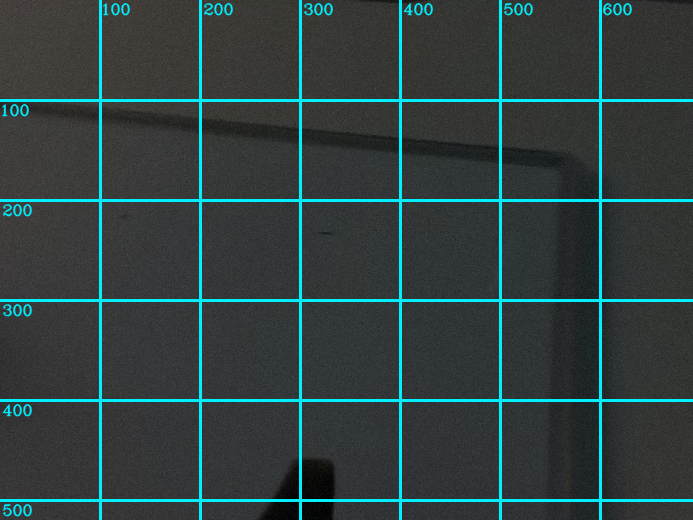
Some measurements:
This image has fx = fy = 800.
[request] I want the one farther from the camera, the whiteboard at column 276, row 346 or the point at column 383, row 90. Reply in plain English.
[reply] I think the point at column 383, row 90.
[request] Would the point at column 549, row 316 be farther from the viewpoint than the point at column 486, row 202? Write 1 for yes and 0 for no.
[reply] 0
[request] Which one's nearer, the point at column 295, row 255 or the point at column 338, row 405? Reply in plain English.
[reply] The point at column 338, row 405, I think.
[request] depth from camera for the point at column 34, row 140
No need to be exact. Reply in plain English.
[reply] I'd say 600 mm.
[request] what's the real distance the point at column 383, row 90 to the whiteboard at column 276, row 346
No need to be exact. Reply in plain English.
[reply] That's roughly 268 mm.
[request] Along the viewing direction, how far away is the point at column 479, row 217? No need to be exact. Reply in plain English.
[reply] 527 mm or so.
